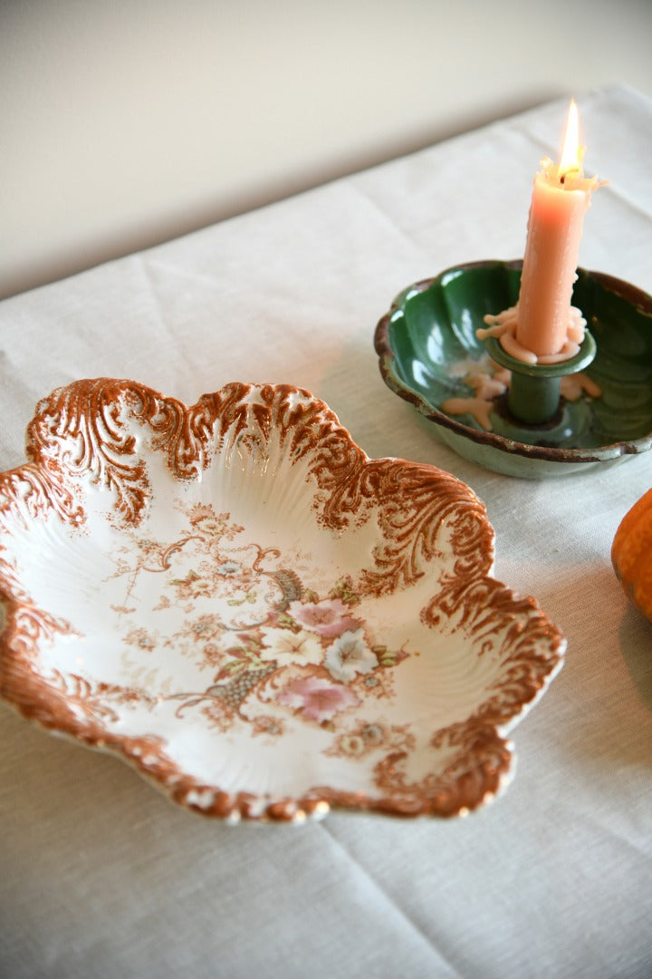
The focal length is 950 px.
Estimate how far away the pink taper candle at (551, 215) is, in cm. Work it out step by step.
Opposite edges: (575, 104), (524, 350)
Physical size ~ 15.5 cm
Size in pixels = sqrt((575 - 524)**2 + (350 - 104)**2) = 251 px
Distance = focal length * physical size / size in pixels = 950 * 15.5 / 251 = 58.7 cm
